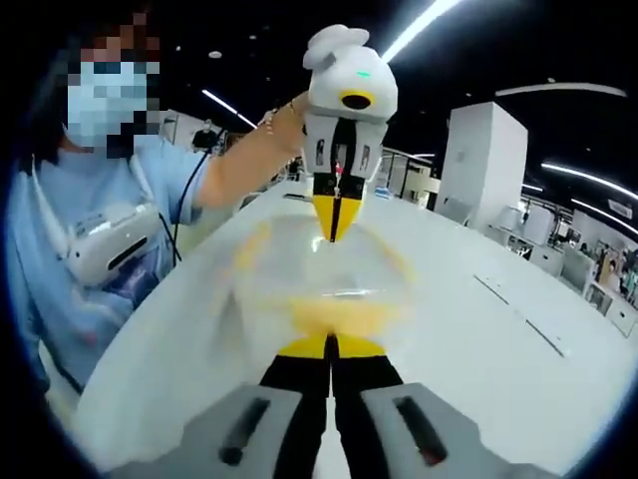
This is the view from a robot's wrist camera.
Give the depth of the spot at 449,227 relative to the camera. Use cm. about 101 cm
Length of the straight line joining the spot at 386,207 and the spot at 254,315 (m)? about 1.11 m
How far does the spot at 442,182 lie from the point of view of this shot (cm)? about 331 cm
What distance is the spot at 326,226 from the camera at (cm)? about 21 cm
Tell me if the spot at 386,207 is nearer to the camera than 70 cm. no
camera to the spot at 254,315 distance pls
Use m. about 0.20 m
